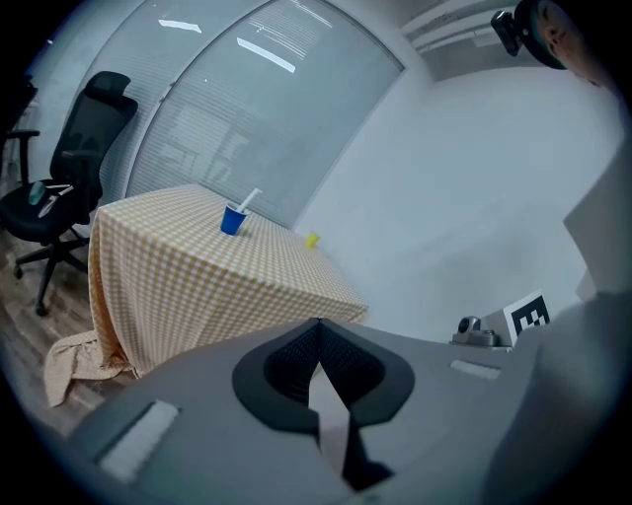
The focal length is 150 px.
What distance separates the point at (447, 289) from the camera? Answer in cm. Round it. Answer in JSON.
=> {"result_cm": 38}
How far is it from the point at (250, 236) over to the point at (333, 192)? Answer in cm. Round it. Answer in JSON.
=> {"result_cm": 60}
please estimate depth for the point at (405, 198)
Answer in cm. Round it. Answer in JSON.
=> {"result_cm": 55}
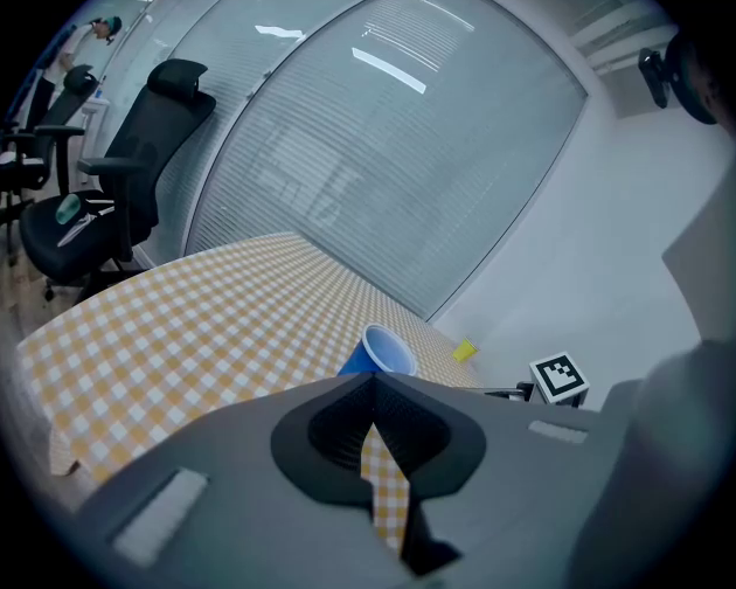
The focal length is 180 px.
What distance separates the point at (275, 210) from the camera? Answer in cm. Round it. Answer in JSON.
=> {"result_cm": 54}
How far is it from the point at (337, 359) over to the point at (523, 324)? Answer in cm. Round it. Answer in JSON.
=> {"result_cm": 71}
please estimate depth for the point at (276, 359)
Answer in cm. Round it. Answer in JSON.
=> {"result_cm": 17}
